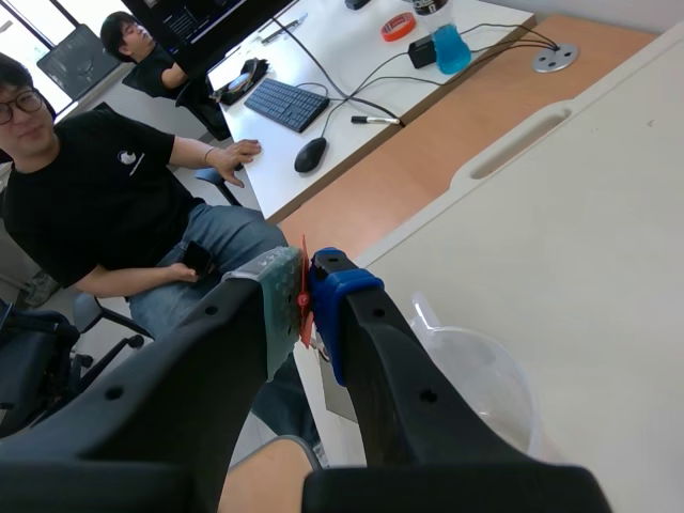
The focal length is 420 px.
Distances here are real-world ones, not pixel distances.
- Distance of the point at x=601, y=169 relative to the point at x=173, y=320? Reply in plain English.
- My estimate is 109.6 centimeters.
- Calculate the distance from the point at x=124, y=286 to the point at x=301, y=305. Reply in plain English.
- Best guess: 120.6 centimeters.
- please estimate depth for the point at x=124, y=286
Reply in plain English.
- I'd say 116.2 centimeters.
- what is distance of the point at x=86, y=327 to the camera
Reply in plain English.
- 119.2 centimeters, roughly.
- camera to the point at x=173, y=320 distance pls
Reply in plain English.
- Around 114.6 centimeters.
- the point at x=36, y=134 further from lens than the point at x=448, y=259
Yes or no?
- yes
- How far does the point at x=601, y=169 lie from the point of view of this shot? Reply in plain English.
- Close to 31.8 centimeters.
